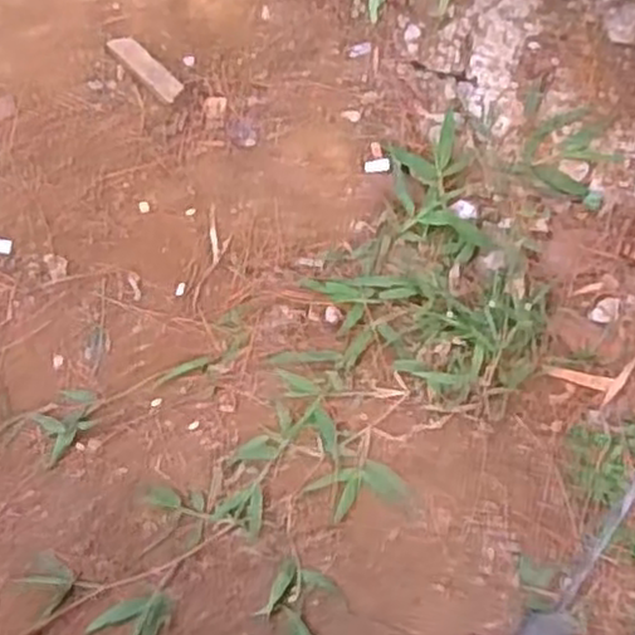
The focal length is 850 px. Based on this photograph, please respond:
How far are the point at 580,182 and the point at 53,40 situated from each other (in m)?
0.458

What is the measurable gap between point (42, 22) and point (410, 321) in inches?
15.74

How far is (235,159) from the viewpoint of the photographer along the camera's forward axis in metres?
0.735

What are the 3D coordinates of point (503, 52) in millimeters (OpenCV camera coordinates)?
(156, -224, 760)

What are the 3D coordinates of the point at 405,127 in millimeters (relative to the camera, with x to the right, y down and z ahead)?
(73, -160, 748)

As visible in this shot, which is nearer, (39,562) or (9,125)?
(39,562)

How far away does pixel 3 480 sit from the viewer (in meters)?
0.656

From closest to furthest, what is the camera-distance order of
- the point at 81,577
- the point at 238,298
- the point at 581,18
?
1. the point at 81,577
2. the point at 238,298
3. the point at 581,18

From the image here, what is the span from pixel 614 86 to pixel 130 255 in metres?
0.432

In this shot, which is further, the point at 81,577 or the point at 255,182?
the point at 255,182

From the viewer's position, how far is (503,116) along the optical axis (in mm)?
749

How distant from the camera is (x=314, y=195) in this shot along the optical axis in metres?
0.731

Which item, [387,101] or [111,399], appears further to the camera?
[387,101]

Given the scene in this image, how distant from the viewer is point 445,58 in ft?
2.513

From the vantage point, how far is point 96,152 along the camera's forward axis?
710 millimetres

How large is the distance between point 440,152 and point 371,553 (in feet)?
1.097

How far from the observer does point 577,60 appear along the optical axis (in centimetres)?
76.4

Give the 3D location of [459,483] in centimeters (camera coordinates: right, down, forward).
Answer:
(10.9, 12.9, 66.5)

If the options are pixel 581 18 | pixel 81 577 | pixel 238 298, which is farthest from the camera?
pixel 581 18

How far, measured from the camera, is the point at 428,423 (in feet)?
2.209

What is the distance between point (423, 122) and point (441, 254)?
11.7cm

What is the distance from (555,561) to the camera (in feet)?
2.171

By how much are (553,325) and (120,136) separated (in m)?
0.391
